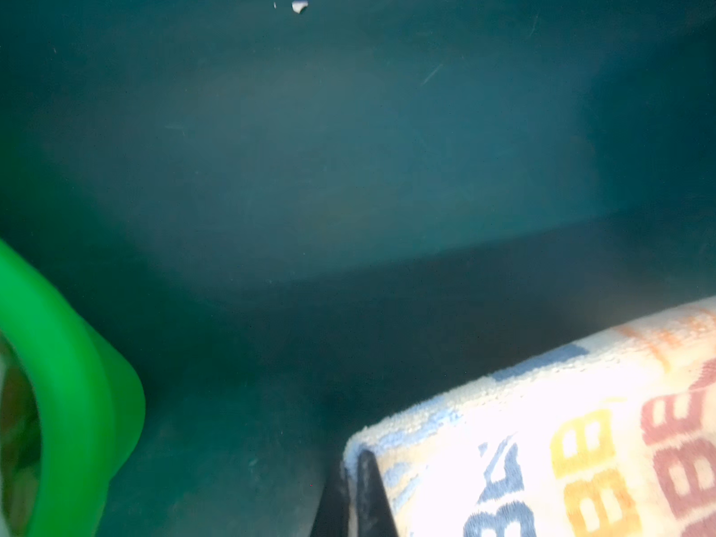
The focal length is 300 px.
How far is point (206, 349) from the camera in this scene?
0.17 metres

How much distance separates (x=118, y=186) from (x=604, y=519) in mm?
327

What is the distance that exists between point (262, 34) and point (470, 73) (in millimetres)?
152

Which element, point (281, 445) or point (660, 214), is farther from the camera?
point (660, 214)

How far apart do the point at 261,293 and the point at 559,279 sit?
19.4 centimetres

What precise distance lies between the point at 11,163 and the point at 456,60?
30.1 cm

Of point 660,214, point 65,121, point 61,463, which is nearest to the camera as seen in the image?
point 61,463

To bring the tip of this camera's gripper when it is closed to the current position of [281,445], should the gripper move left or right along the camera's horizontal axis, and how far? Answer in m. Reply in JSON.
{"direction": "left", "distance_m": 0.041}

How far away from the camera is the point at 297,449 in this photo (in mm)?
167

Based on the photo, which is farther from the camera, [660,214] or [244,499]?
[660,214]

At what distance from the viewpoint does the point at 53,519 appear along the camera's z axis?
0.248ft

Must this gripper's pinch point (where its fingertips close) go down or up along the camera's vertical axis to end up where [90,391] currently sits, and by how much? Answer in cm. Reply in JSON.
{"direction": "up", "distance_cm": 2.2}

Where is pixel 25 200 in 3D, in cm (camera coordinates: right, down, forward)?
(-20.3, -3.9, 17.9)

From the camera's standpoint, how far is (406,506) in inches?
4.34

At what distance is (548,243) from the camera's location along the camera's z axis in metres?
0.21

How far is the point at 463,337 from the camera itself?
0.619 feet

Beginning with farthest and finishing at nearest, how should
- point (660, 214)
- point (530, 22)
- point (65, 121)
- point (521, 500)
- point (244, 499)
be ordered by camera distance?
point (530, 22) → point (660, 214) → point (65, 121) → point (244, 499) → point (521, 500)

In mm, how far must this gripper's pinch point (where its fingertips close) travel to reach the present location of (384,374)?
90

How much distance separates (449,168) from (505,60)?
0.10 metres

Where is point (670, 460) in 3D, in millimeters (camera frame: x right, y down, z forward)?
(173, 99, 165)

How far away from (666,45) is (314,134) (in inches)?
11.32

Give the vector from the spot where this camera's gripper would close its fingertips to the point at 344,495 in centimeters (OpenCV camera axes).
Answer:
(0.0, -0.3, -2.0)

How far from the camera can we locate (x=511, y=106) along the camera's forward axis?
0.23 m

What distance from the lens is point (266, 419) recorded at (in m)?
0.17

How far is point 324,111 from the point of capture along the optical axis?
0.21 meters

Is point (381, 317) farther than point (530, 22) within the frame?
No

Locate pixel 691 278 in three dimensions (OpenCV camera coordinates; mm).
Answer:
(230, 7, 213)
